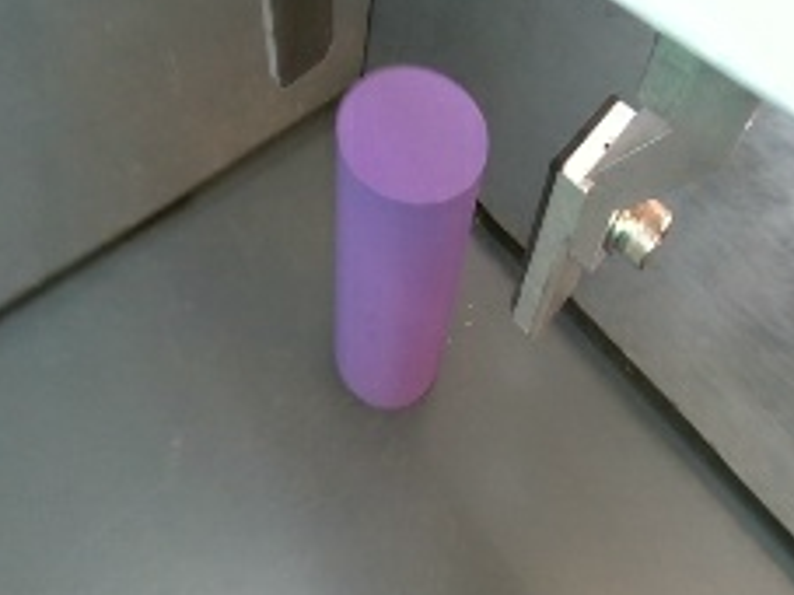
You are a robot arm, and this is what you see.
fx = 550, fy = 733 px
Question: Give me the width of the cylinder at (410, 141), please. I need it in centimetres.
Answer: 4.5 centimetres

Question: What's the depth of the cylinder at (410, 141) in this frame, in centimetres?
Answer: 17.7 centimetres

